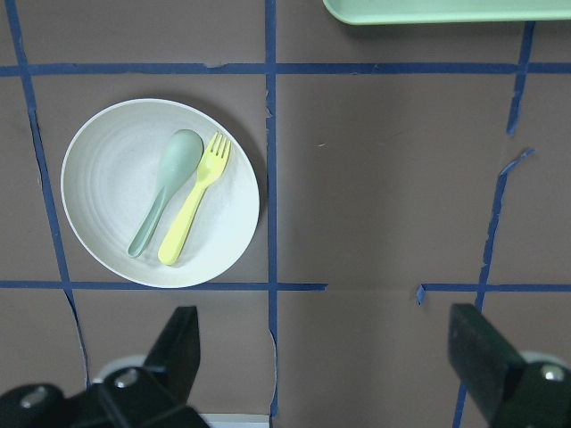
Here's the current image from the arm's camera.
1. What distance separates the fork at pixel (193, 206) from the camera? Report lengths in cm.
43.2 cm or so.
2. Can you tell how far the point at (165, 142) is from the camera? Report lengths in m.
0.420 m from the camera.
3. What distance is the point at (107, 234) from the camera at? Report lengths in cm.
Depth: 44.5 cm.
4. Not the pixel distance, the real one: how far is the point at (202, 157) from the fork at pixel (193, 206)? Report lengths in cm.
Estimated: 5.2 cm.
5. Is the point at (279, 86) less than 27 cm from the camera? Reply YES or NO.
NO
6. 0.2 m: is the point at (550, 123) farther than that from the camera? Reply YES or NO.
YES
